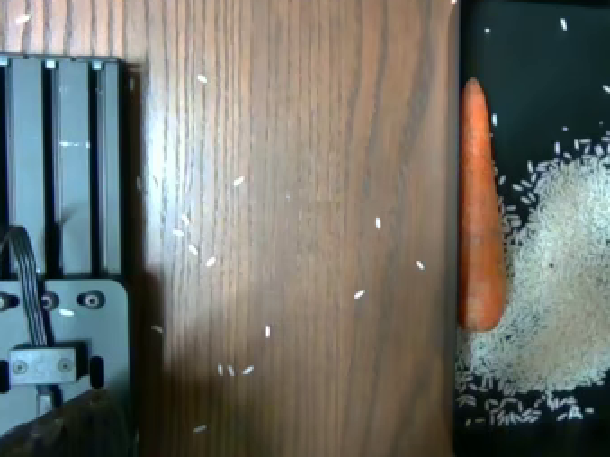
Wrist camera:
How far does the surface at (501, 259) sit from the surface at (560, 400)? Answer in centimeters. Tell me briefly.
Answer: The estimated distance from the surface at (501, 259) to the surface at (560, 400) is 10.4 cm.
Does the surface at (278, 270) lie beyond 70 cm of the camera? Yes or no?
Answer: no
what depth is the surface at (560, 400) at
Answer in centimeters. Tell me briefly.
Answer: Along the camera's viewing axis, the surface at (560, 400) is 33.5 cm out.
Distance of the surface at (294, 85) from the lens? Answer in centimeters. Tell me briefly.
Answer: Along the camera's viewing axis, the surface at (294, 85) is 31.2 cm out.
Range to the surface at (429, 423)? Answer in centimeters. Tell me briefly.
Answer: The surface at (429, 423) appears at a camera distance of 33.6 cm.
